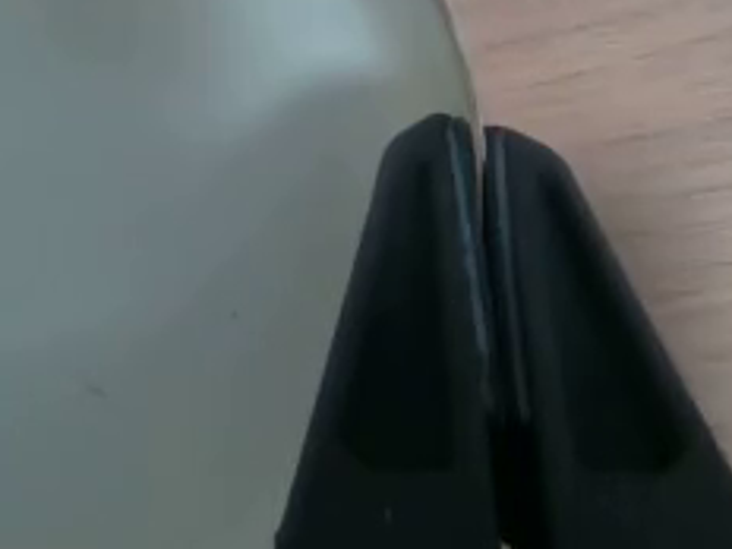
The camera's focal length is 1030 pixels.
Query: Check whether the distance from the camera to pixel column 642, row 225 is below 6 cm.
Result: Nope.
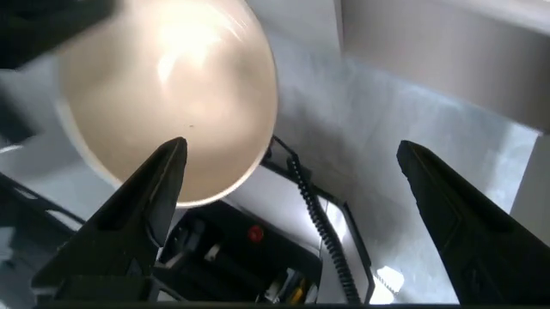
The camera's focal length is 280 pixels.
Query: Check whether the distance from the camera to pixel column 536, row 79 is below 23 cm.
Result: Nope.
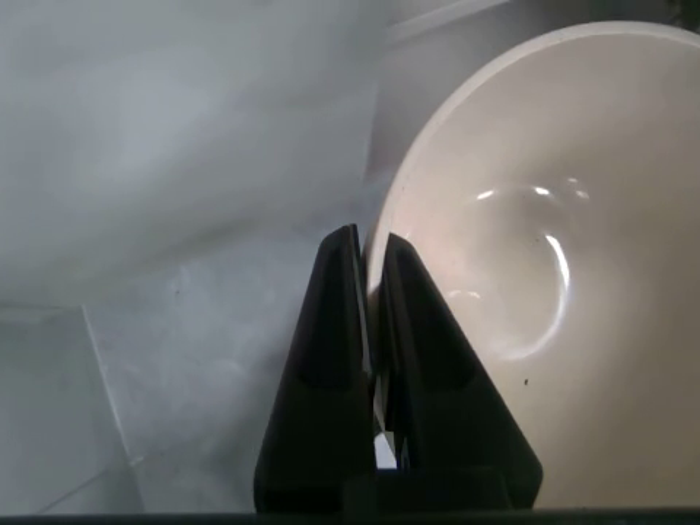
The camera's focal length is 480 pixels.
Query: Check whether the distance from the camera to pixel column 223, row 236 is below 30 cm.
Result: Nope.
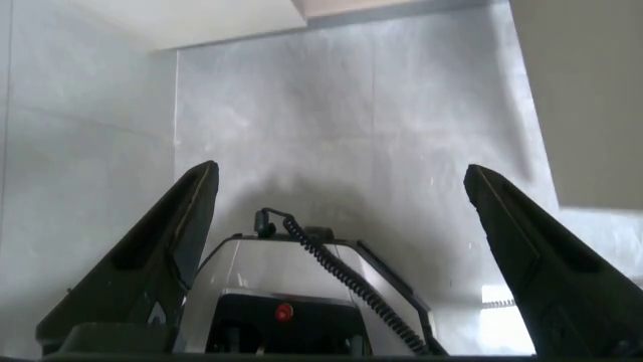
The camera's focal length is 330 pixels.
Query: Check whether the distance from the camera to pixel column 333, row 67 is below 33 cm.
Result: Nope.
